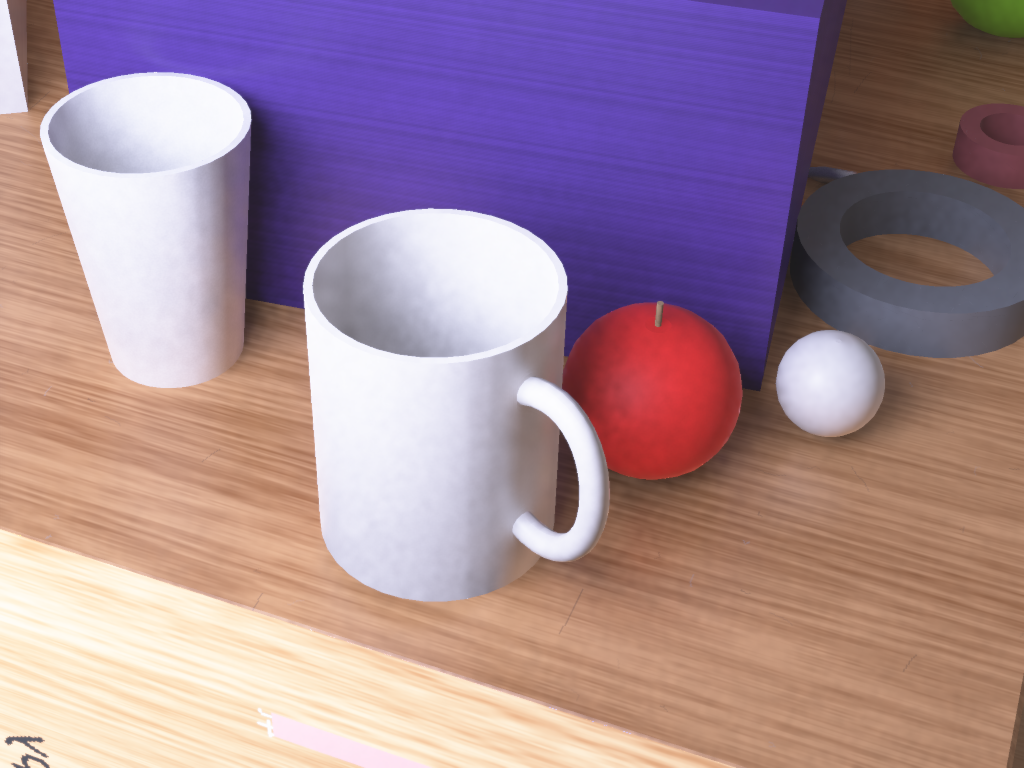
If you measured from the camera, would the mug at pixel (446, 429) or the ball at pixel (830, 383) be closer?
the mug
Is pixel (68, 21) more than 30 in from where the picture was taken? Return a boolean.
false
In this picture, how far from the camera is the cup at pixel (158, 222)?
23.4 in
